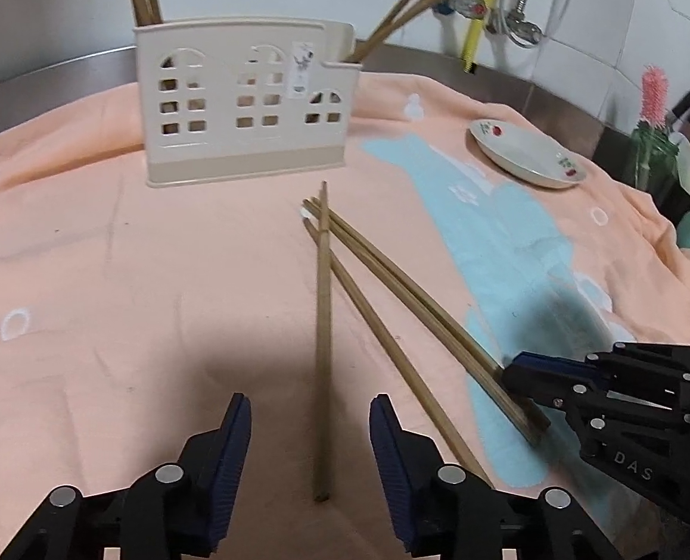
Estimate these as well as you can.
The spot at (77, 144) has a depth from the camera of 0.28 metres.
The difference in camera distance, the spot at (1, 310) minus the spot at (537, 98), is -0.41 metres.
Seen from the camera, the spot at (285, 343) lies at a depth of 0.19 metres.
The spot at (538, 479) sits 0.15 metres from the camera.
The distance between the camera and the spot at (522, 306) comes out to 0.25 metres.
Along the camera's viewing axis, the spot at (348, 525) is 0.13 metres out.
